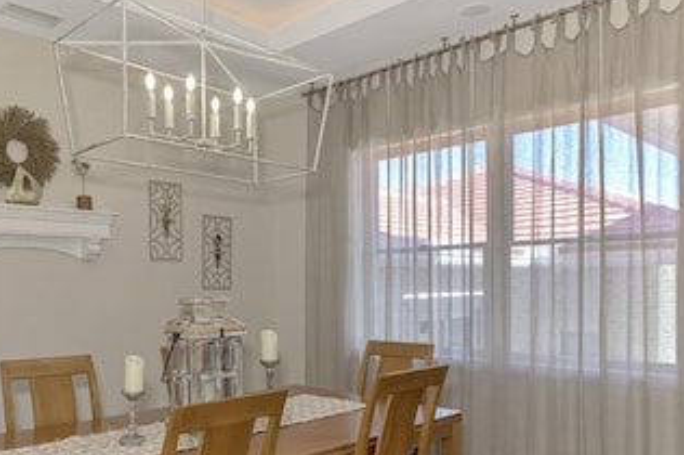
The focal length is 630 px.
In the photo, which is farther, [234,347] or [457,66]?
[457,66]

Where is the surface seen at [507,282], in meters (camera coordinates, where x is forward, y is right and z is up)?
(4.04, 0.96, -0.35)

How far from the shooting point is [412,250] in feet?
14.6

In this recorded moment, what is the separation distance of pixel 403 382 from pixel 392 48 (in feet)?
8.94

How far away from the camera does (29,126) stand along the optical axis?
364 cm

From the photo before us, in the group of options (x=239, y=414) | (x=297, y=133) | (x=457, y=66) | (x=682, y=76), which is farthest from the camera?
(x=297, y=133)

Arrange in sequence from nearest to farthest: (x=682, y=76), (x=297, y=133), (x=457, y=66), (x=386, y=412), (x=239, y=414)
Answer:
(x=239, y=414) < (x=386, y=412) < (x=682, y=76) < (x=457, y=66) < (x=297, y=133)

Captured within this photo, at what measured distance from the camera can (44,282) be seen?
370 cm

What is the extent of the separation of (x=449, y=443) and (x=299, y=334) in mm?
2429

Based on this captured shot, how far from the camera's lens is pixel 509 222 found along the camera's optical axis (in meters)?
4.04

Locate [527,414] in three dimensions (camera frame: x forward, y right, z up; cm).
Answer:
(391, 105, -111)

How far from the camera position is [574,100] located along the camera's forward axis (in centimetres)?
386

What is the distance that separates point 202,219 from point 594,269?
2.62 meters

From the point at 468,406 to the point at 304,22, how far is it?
8.70 ft

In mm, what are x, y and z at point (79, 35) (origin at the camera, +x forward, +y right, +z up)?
(3804, -1646, 1196)

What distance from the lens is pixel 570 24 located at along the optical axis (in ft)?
13.0

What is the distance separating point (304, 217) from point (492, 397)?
2012mm

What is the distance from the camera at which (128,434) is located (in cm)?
231

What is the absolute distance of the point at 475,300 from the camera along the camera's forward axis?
4160 millimetres

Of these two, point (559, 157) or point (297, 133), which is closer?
point (559, 157)

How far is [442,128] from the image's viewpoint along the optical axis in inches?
172

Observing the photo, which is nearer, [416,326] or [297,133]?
[416,326]

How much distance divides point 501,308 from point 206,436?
8.84 feet
